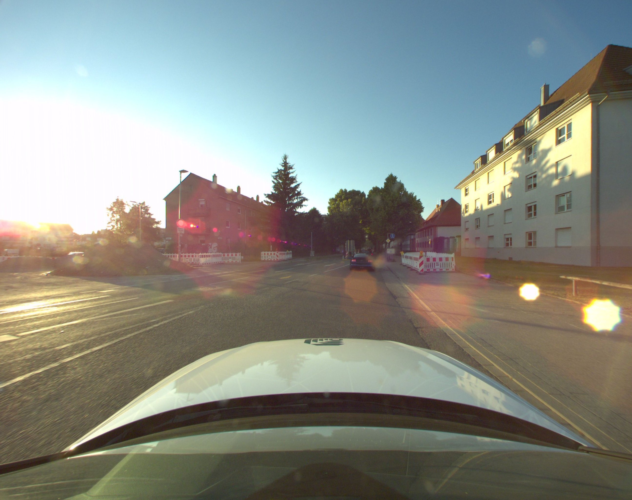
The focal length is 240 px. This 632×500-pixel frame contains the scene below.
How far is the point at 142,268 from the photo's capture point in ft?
55.5

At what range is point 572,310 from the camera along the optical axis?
5.97 metres

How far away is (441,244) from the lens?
166ft

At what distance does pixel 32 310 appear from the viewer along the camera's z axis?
6.02 metres

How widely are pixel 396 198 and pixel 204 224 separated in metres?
27.8

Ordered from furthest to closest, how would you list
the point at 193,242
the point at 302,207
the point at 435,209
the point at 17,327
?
1. the point at 435,209
2. the point at 302,207
3. the point at 193,242
4. the point at 17,327

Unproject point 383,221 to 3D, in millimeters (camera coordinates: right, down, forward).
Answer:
(7894, -3395, 29504)

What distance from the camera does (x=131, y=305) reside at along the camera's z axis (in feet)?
21.5

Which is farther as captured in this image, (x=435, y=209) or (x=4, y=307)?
(x=435, y=209)

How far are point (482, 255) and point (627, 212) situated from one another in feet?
54.9

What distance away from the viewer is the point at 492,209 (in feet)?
96.4

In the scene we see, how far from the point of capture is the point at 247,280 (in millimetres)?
11791

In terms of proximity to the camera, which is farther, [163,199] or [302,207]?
[302,207]

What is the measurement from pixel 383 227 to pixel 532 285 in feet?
72.0

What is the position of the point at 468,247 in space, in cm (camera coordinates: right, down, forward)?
(2314, -18, 3700)

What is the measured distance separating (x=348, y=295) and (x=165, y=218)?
39027mm

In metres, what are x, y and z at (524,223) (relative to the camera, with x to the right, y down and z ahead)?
(20.14, -2.49, 23.32)

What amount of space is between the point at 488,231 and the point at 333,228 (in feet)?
105

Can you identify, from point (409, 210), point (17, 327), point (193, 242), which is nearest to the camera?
point (17, 327)

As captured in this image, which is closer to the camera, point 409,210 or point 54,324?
point 54,324

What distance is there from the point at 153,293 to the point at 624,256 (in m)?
27.4

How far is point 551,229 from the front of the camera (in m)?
19.9

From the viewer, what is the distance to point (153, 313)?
5719 millimetres
